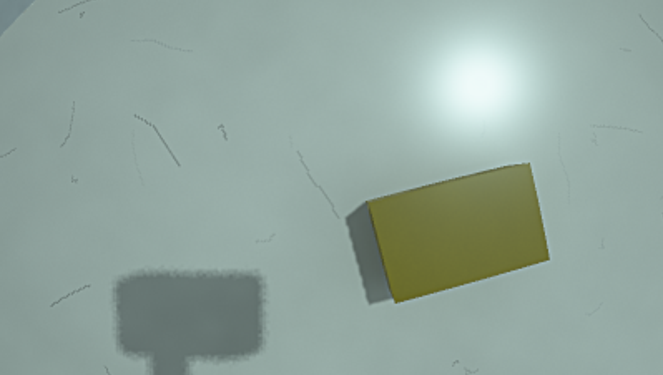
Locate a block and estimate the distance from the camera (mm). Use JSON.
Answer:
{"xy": [459, 231], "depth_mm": 130}

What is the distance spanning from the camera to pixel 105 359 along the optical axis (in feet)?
0.51

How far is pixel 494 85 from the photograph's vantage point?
0.15 m

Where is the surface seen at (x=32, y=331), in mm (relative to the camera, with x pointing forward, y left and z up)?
(156, 124, -53)

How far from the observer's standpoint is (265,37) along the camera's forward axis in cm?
15.3

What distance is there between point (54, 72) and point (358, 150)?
0.399ft

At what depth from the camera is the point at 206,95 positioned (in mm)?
154

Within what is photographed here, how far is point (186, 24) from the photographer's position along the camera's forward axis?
0.506ft

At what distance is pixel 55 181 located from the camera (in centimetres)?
15.6

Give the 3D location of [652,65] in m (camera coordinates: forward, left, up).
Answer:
(0.149, -0.124, 0.053)

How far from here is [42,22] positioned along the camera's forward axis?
15.6 cm

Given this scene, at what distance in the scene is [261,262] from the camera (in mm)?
153
